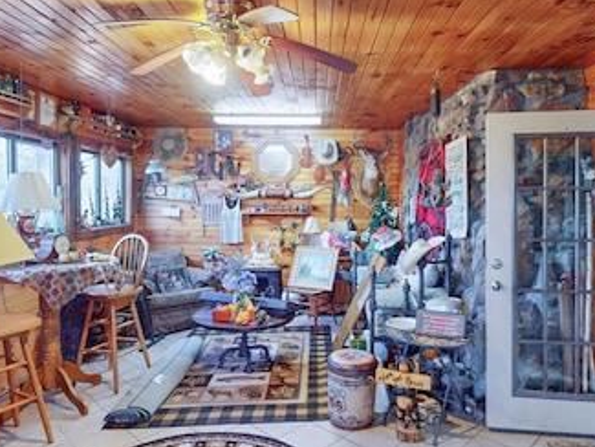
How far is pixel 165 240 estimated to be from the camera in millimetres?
5708

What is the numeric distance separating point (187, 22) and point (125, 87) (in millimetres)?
2123

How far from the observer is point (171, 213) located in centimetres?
565

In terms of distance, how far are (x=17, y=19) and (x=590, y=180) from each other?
3387 millimetres

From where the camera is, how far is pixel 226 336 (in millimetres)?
4683

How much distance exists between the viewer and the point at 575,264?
8.50ft

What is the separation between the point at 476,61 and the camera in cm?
263

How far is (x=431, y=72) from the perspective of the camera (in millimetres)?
2928

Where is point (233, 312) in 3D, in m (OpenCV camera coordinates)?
(-0.51, 0.73, 3.58)

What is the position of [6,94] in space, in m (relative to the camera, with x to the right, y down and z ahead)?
(-2.16, -0.98, 3.28)

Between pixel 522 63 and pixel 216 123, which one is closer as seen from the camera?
pixel 522 63

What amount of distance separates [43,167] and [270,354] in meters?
2.82

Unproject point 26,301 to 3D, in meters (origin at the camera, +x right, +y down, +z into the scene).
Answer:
(-2.03, 0.58, 3.38)

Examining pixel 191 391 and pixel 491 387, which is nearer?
pixel 491 387

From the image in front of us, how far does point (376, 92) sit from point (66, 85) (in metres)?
2.58

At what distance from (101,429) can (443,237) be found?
107 inches

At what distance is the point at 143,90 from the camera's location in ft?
12.1

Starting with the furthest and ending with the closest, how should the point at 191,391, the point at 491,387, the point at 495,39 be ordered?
1. the point at 191,391
2. the point at 491,387
3. the point at 495,39

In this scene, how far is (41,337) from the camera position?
3305 mm

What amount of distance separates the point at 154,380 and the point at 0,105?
2.44 meters

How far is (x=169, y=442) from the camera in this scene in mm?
2647

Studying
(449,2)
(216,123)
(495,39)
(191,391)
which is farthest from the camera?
(216,123)

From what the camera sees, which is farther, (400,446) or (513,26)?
(400,446)
